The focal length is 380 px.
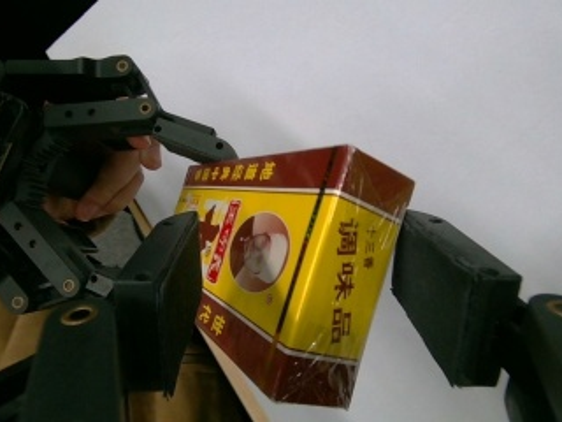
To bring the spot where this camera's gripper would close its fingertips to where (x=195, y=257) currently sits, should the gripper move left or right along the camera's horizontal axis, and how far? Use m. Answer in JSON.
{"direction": "left", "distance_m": 0.025}

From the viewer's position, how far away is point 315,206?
0.093 metres

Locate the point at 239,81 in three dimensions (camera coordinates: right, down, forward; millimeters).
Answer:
(-38, -117, 344)

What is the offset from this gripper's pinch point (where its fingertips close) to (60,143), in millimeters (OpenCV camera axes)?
(-102, -37, 52)

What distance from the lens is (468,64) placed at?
0.919ft

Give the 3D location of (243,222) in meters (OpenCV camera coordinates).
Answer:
(-0.012, 0.004, 0.118)

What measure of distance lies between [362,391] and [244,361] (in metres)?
0.161

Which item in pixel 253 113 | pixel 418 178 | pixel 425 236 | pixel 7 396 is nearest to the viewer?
pixel 7 396

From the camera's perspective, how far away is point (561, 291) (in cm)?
21.6

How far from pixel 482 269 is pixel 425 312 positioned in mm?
20

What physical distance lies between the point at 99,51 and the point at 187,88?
0.148 m

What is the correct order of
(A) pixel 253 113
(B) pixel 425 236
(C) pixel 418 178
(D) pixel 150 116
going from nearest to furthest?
1. (B) pixel 425 236
2. (D) pixel 150 116
3. (C) pixel 418 178
4. (A) pixel 253 113

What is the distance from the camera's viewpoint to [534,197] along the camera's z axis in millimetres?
236

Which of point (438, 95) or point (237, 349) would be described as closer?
point (237, 349)

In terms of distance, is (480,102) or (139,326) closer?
(139,326)

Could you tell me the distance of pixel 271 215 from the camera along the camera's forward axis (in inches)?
4.20

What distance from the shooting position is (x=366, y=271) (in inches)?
3.73

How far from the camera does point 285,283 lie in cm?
9.2

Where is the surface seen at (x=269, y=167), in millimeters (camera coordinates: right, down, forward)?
(-4, -13, 115)

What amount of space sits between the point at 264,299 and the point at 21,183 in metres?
0.129

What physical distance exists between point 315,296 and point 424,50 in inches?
10.71

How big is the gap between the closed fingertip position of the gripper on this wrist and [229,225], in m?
0.024

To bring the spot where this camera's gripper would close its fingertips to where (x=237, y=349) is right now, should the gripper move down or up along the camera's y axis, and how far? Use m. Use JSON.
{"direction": "down", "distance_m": 0.030}

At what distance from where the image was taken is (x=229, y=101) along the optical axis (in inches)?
13.39

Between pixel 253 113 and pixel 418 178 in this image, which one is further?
pixel 253 113

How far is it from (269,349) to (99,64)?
14.1 centimetres

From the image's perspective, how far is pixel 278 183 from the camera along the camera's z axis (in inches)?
4.28
